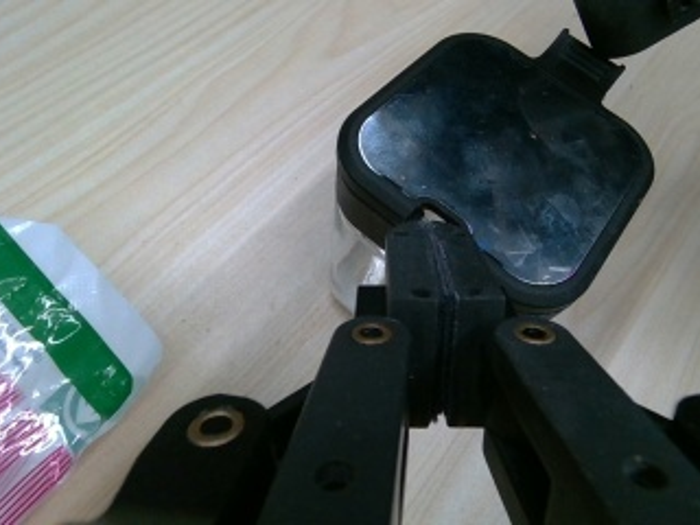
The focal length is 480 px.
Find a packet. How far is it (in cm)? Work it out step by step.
Location: (44, 346)
Opposite edges: (44, 226), (44, 493)
Span in pixels = 493 - 226 = 267 px
Actual span: about 7.1 cm
Depth = focal length * actual span / span in pixels = 480 * 7.1 / 267 = 12.8 cm
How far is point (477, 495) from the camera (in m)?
0.17
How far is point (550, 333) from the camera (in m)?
0.08
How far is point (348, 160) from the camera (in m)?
0.12
